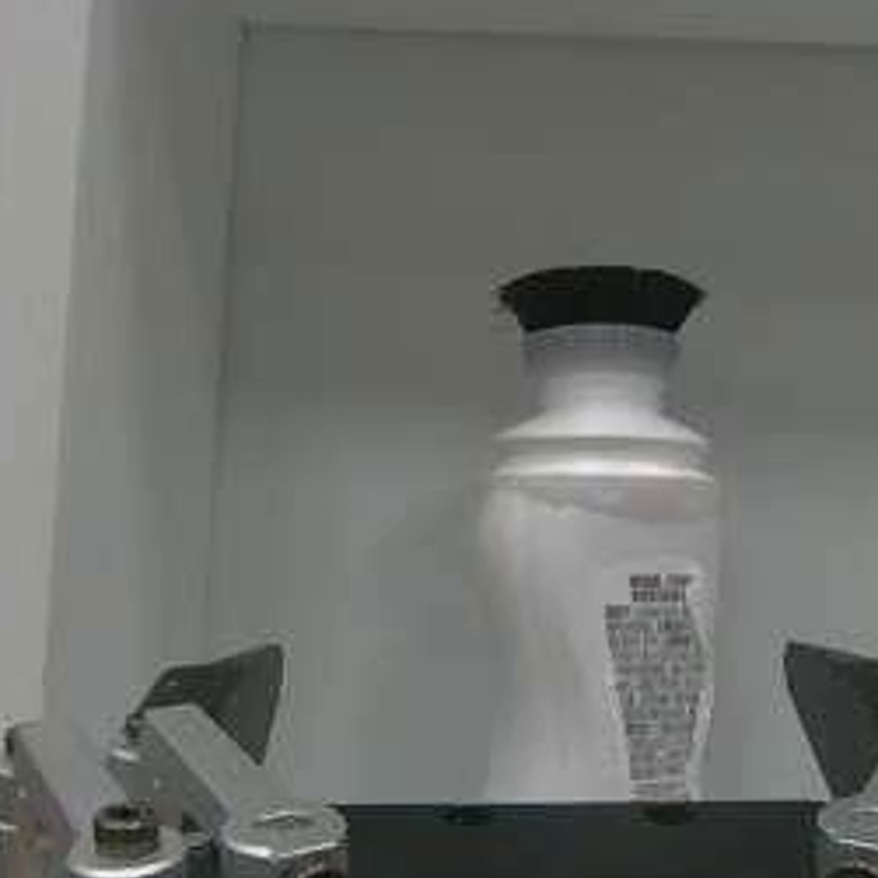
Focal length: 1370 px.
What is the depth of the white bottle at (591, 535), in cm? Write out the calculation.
Real size ≈ 3.6 cm
Opposite edges: (480, 535), (715, 535)
Size in the image = 715 - 480 = 235 px
Depth = focal length · real size / size in the image = 1370 · 3.6 / 235 = 21.0 cm
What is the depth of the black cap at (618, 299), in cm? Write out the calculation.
Real size ≈ 3.3 cm
Opposite edges: (498, 299), (701, 299)
Size in the image = 701 - 498 = 203 px
Depth = focal length · real size / size in the image = 1370 · 3.3 / 203 = 22.3 cm
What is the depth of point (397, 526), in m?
0.281
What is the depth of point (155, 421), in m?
0.237
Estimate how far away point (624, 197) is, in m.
0.283
